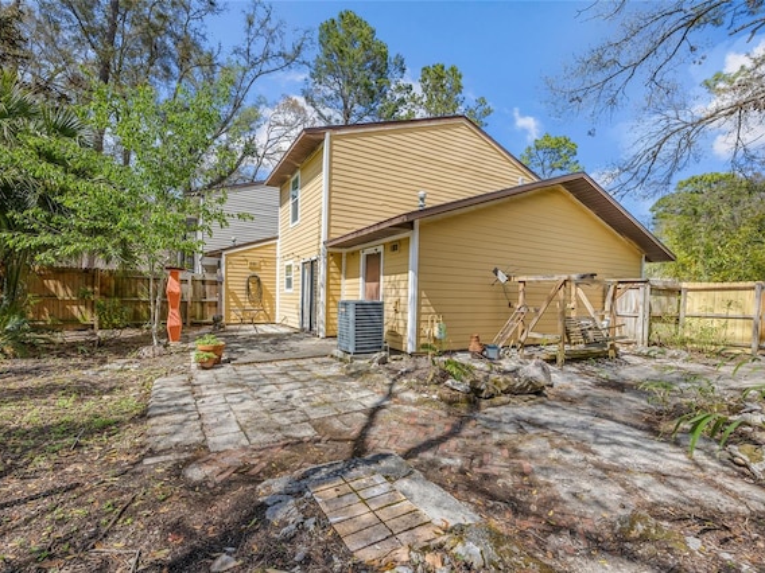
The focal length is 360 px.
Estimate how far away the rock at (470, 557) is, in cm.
172.8
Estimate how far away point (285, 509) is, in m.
2.127
